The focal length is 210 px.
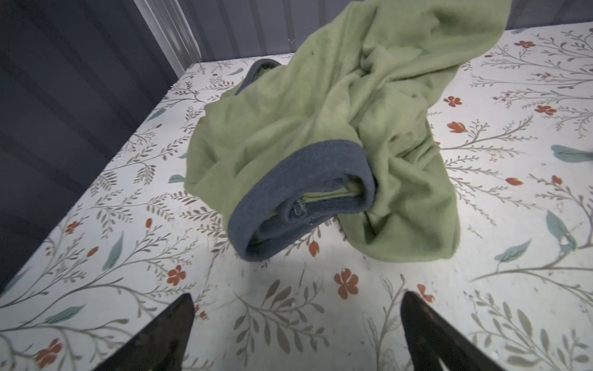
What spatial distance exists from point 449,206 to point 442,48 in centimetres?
11.4

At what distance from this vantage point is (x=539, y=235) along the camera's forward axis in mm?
137

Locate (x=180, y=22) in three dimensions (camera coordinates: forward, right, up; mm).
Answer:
(373, -209, 274)

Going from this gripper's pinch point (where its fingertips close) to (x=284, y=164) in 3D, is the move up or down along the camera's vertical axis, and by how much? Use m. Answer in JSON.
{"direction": "up", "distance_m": 0.061}

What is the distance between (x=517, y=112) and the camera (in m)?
0.198

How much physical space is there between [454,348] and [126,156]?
0.332 metres

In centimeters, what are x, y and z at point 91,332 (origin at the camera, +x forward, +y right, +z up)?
(14.6, -14.4, -9.7)

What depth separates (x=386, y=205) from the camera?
135 millimetres

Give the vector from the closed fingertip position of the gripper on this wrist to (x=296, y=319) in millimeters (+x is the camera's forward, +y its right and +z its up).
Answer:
(37, 1, -28)

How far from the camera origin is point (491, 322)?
0.116 meters

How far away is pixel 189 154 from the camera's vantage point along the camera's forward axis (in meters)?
0.204

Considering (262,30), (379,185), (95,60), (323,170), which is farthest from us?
(262,30)

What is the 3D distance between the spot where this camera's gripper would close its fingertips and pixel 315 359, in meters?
0.050

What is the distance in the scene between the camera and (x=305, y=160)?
10.0 cm

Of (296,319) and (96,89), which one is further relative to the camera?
(96,89)

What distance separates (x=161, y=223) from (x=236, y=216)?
0.394ft

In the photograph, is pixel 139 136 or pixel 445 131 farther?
pixel 139 136

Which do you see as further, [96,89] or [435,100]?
[96,89]

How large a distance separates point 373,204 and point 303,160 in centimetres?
6.2

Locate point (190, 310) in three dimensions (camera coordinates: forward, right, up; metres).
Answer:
(0.093, -0.047, -0.052)

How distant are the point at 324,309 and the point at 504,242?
12.6 centimetres

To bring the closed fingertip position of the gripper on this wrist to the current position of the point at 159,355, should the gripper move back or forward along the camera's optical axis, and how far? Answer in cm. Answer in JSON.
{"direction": "back", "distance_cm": 2.1}

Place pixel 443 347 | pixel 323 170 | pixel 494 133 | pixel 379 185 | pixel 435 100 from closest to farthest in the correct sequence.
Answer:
pixel 443 347
pixel 323 170
pixel 379 185
pixel 435 100
pixel 494 133

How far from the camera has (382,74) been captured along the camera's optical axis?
131mm

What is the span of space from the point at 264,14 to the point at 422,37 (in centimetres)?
30.2

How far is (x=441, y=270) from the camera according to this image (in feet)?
0.441

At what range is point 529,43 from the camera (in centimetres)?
25.7
